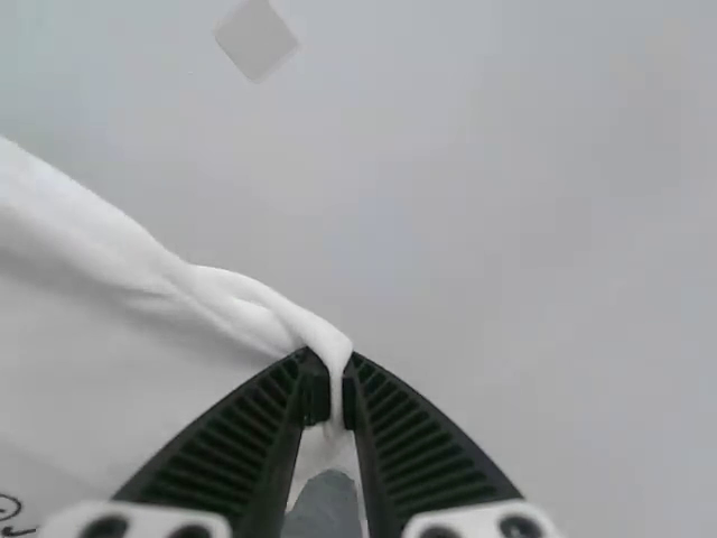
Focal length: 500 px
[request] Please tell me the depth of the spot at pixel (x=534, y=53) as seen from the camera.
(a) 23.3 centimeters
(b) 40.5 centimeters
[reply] b
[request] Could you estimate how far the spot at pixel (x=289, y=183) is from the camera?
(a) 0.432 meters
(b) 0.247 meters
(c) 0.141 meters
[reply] a
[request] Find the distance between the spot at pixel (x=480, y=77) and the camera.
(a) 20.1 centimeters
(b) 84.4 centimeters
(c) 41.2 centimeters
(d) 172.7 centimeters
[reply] c
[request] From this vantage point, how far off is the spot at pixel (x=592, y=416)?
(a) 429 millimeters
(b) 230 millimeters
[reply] a
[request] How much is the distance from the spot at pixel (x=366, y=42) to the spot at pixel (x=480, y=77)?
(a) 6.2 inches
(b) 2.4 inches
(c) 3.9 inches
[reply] c
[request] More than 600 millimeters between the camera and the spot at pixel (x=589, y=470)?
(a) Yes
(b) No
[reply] b
